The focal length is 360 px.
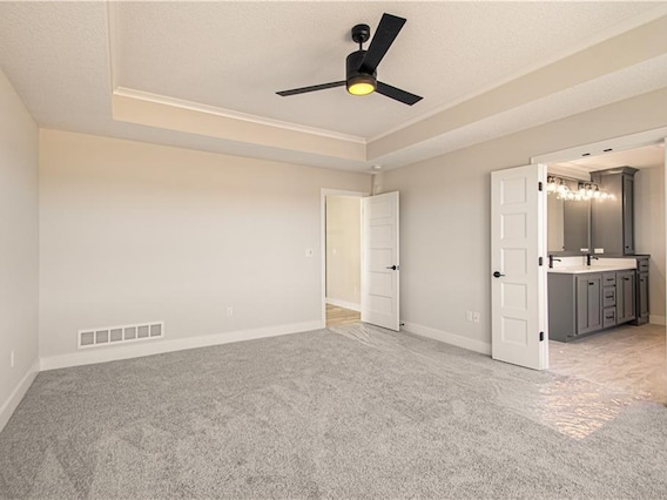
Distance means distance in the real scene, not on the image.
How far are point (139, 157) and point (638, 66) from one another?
4.72 metres

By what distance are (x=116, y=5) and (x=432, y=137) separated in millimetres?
3067

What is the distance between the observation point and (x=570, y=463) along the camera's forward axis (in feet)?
6.73

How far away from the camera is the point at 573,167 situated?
588 cm

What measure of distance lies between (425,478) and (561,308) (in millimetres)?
3819

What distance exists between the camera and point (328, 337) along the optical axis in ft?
16.3

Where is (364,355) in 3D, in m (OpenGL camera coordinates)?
(0.36, -1.22, -4.17)

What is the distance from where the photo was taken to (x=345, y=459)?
2.12 meters

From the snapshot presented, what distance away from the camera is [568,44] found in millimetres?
2654

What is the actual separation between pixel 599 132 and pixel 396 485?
3.30 metres

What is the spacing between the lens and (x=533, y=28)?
8.13 feet

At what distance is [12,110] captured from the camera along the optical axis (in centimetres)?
282

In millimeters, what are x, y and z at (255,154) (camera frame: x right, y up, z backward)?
(-1022, 1258, -4760)

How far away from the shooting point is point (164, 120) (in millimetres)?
3730

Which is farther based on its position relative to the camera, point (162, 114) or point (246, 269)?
point (246, 269)

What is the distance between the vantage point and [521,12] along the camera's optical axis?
231 cm

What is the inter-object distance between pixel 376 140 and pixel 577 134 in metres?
2.39

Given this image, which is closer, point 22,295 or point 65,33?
point 65,33

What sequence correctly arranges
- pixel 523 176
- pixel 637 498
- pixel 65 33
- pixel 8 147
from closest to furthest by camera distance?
pixel 637 498 < pixel 65 33 < pixel 8 147 < pixel 523 176

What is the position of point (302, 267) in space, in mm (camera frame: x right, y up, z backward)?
(-458, -254, -5374)

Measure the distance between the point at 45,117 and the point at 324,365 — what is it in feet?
11.9

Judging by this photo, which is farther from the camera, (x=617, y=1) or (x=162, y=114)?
(x=162, y=114)

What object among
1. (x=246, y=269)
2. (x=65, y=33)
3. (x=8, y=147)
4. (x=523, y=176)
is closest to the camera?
(x=65, y=33)
